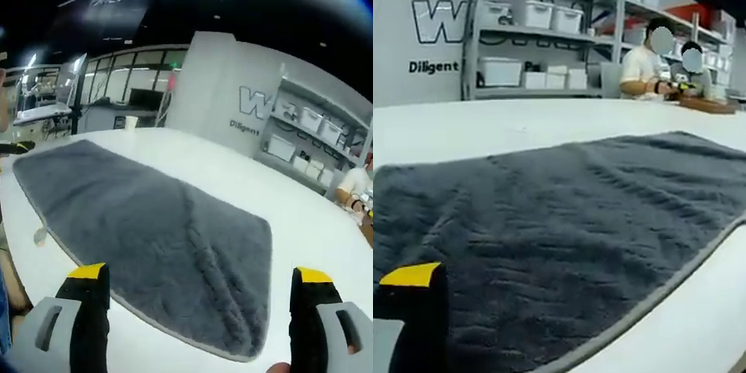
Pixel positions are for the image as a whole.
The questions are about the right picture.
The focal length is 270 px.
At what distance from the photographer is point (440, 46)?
88.55 inches

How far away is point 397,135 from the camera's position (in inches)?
20.40

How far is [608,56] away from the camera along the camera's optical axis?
325.1 cm

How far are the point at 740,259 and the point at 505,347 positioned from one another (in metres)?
0.206

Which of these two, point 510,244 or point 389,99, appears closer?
point 510,244

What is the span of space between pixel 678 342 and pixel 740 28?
287.20 inches

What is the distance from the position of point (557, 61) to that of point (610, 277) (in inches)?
125.69

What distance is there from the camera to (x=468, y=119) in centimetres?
71.0

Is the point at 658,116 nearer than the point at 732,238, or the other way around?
the point at 732,238

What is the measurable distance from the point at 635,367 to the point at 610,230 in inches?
5.47

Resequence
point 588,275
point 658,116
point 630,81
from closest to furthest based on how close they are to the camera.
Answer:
point 588,275
point 658,116
point 630,81

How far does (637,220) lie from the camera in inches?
10.33

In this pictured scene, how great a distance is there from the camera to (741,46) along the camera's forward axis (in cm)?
468.1

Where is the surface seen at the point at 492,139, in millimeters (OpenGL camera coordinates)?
(-138, 92, -529)

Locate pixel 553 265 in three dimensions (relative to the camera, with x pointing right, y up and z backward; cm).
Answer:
(-0.6, -6.1, -19.9)

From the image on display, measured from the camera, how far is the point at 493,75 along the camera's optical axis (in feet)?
7.600

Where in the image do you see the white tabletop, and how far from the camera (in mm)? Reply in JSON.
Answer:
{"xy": [693, 315], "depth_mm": 151}

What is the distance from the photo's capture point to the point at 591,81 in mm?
3018
